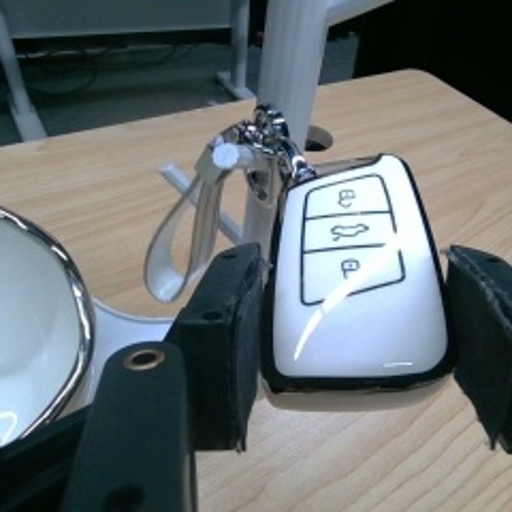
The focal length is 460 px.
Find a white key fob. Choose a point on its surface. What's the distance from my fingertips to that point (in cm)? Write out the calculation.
Where the fingertips would meet: pixel (351, 282), depth ≈ 11.2 cm
White key fob: pixel (357, 346), depth ≈ 8.8 cm
Ahead = object depth - fingertip depth = 8.8 - 11.2 = -2.4 cm
Right of the fingertips ≈ -0.1 cm
Down from the fingertips ≈ 1.1 cm
Distance = sqrt(ahead^2 + right^2 + down^2) = sqrt((-2.4)^2 + (-0.1)^2 + 1.1^2) = 2.6 cm
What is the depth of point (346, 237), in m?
0.102
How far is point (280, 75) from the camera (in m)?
0.147
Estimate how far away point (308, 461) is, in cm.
23.2
